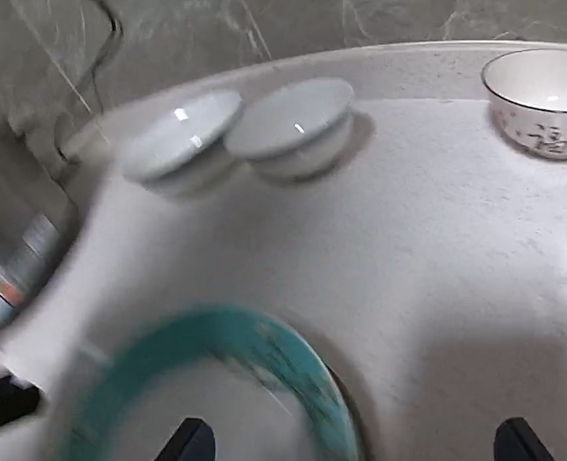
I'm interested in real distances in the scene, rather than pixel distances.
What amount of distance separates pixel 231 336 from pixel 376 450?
0.370ft

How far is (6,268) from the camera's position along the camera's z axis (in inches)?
16.69

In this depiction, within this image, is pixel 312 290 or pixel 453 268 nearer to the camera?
pixel 453 268

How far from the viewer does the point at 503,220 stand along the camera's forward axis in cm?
24.5

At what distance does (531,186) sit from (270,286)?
20.3cm

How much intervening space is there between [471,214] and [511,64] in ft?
0.530

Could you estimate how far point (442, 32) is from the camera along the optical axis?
0.336 meters

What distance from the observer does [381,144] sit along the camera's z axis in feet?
1.187

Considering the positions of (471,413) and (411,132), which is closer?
(471,413)

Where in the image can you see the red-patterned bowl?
(552, 107)

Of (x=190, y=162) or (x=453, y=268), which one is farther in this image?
(x=190, y=162)

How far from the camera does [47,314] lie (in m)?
0.423

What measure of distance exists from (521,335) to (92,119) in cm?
82.4

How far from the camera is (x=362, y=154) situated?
1.186 ft

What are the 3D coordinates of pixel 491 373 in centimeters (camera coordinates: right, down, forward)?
(10.6, 7.0, 17.9)

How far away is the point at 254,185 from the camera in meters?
0.403

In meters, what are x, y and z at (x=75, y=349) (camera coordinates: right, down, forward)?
(-0.206, 0.103, 0.351)

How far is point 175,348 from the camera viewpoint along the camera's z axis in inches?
10.38
